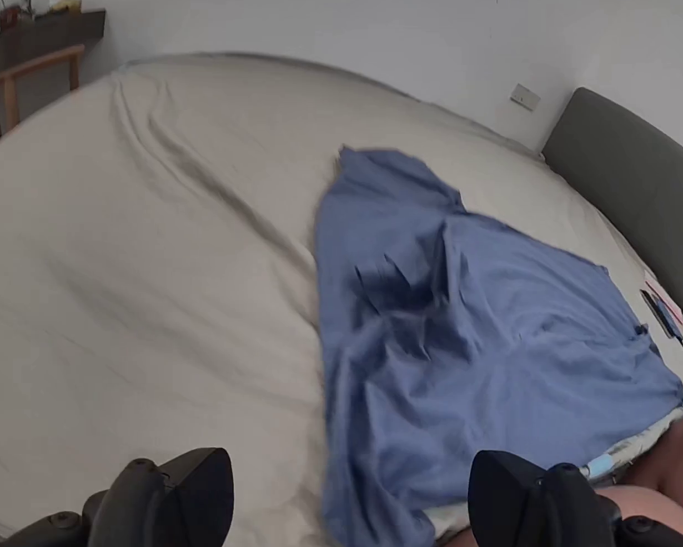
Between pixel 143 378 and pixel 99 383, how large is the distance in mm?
33

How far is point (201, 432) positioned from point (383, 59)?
4.898ft

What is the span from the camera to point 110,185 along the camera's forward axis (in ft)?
0.99

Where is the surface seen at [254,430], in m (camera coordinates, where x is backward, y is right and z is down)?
(-0.174, -0.055, 0.096)

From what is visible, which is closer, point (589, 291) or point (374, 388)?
point (374, 388)

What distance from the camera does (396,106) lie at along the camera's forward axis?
1.00 m

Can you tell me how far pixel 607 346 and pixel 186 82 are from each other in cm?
105.8

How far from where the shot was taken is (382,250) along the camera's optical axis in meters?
0.33

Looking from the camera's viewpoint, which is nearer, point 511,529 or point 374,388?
point 511,529

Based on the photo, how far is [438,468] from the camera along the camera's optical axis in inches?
7.04

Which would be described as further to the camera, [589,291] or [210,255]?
[589,291]

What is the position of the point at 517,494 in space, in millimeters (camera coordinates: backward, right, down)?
(-62, 48, 58)

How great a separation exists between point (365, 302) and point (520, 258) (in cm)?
29.6

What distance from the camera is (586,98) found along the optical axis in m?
1.14

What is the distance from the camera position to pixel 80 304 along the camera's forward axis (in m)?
0.19

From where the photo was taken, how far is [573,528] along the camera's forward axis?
0.127 ft

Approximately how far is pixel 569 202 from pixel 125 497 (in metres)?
1.26

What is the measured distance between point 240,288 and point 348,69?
4.398ft

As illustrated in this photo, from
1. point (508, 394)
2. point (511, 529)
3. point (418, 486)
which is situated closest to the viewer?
point (511, 529)

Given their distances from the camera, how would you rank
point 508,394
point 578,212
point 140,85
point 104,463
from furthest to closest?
point 578,212
point 140,85
point 508,394
point 104,463

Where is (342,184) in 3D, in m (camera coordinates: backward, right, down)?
(-0.404, 0.001, -0.117)

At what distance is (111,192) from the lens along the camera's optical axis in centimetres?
29.5

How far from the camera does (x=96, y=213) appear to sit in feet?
0.87
